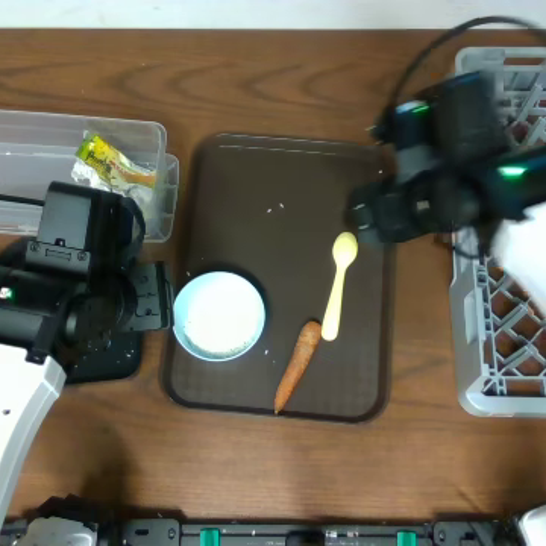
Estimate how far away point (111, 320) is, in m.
0.605
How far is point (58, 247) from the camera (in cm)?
53.2
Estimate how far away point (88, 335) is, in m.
0.518
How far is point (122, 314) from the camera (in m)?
0.623
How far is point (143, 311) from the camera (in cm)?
64.9
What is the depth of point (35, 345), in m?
0.461
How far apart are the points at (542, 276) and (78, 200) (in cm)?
34.5
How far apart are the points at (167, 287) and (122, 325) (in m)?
0.056
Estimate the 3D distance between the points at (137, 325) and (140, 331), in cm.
0.6
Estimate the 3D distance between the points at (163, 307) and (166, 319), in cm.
1.2
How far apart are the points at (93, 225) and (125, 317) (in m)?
0.118
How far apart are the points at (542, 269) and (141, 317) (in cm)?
35.3
